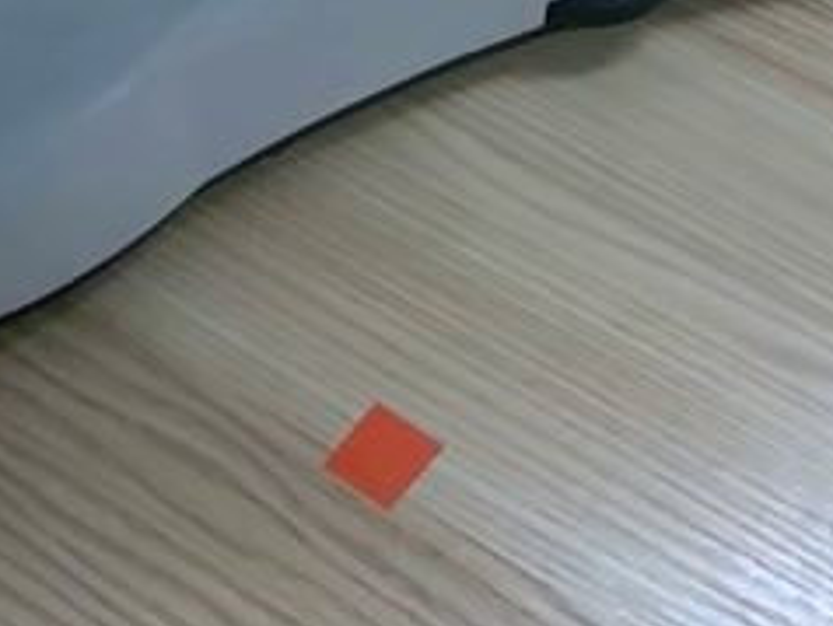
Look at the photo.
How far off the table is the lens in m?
0.289 m.
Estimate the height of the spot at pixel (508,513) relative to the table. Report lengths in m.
0.000 m.
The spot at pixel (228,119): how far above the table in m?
0.036 m.
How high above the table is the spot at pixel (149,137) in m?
0.046 m.
